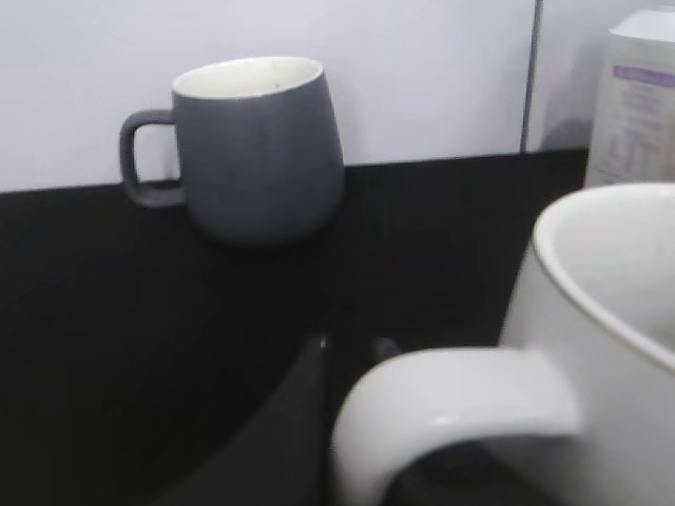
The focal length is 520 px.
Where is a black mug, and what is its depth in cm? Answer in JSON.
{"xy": [254, 118], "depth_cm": 23.7}
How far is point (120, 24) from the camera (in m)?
0.310
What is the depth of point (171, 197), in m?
0.298
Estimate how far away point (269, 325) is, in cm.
21.7
